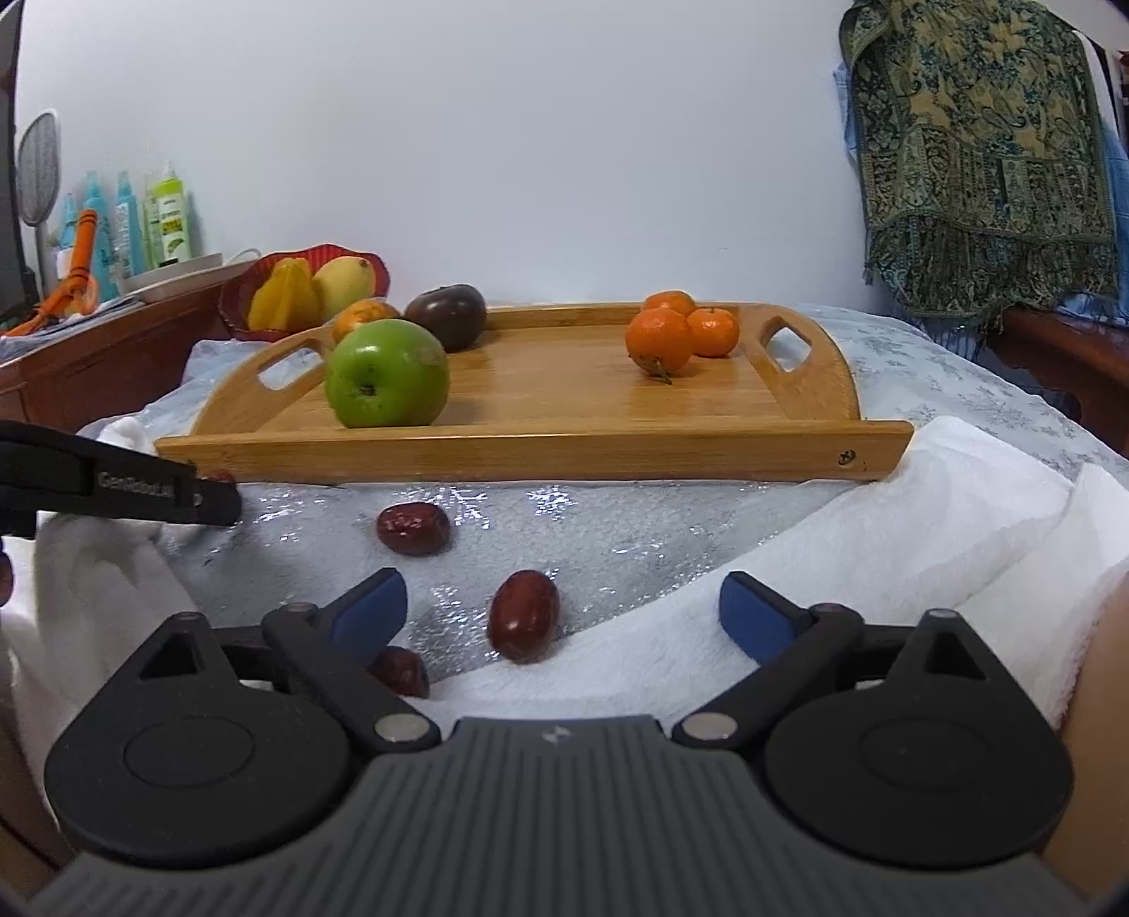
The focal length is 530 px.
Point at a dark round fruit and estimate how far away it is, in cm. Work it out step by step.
Position in the image: (447, 317)
Edge pixels: (425, 292), (480, 335)
Span in pixels = sqrt((480 - 425)**2 + (335 - 292)**2) = 70 px
Physical span ~ 5.4 cm
Depth = focal length * physical span / span in pixels = 530 * 5.4 / 70 = 40.9 cm
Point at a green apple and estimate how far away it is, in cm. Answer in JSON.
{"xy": [387, 373], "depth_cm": 22.0}
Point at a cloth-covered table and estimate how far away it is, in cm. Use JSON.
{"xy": [953, 374], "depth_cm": 32.9}
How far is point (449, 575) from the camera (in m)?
0.181
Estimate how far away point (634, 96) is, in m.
0.640
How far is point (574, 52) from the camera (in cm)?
61.5
